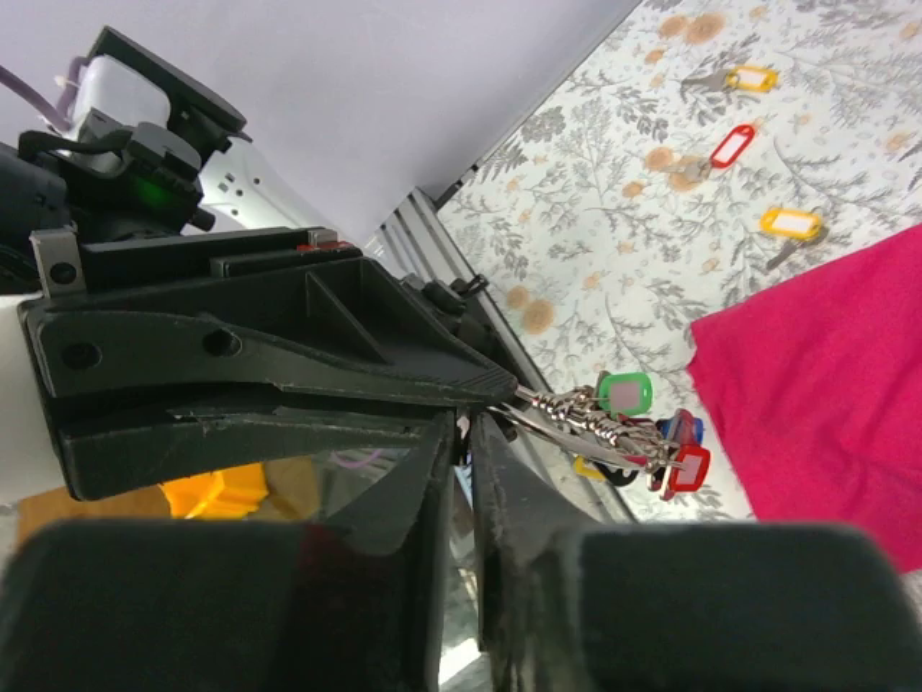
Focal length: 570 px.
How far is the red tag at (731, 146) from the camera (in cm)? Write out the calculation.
Physical span: about 4.9 cm
Edges: (715, 167), (750, 125)
Apparent span = sqrt((750 - 715)^2 + (167 - 125)^2) = 55 px
Distance = focal length * physical span / apparent span = 570 * 4.9 / 55 = 50.8 cm
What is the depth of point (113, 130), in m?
0.272
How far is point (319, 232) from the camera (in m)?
0.196
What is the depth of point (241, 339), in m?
0.148
